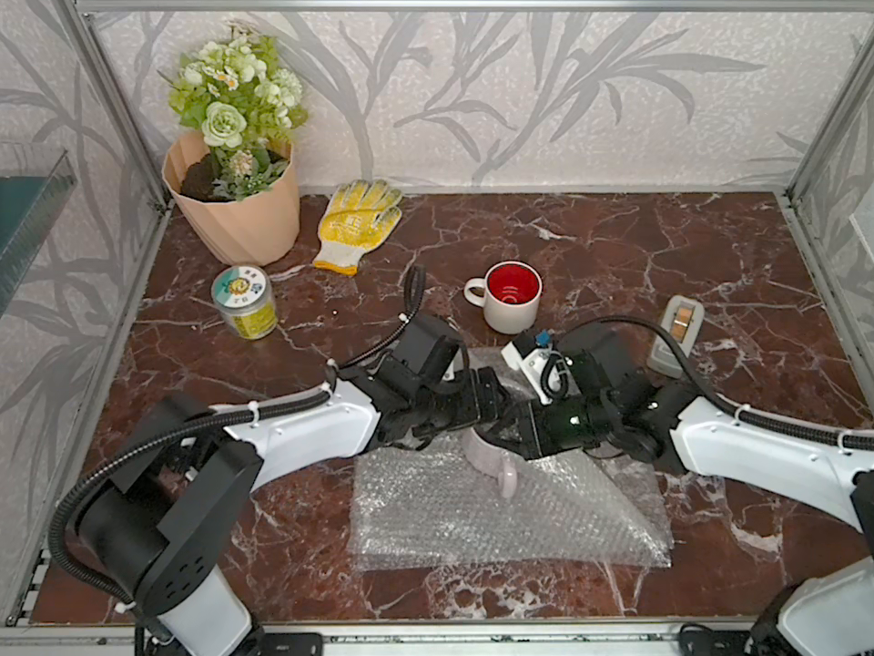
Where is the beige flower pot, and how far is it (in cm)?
(264, 227), 100.8 cm
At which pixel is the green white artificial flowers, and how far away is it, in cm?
(247, 110), 96.7 cm
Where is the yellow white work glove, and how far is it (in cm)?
(359, 218), 116.2 cm
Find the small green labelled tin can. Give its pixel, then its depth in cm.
(242, 292), 98.9 cm
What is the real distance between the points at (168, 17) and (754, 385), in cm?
102.7
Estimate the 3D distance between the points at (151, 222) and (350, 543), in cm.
72.7
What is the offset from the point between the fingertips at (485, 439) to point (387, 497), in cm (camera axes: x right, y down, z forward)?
-12.5, 8.2, 2.8
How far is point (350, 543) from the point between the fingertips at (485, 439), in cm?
21.2
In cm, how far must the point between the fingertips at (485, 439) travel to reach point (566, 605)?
21.3
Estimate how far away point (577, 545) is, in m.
0.828
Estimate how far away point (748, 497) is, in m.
0.881
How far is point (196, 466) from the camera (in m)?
0.509
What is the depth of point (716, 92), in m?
1.118
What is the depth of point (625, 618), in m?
0.793
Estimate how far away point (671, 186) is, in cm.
126.3
